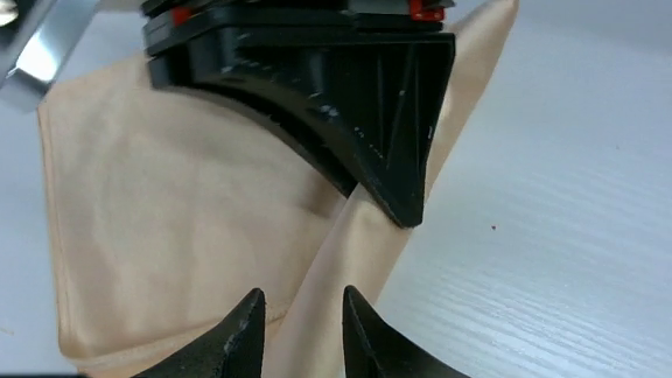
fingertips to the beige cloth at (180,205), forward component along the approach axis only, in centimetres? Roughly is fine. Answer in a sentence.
Along the tool axis, the beige cloth at (180,205) sits beyond the tool tip by 10 cm.

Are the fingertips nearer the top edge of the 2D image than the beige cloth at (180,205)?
No.

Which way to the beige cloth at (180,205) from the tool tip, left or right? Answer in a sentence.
Relative to the gripper, the beige cloth at (180,205) is on the left.

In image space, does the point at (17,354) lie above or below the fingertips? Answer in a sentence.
The point at (17,354) appears below the fingertips in the picture.

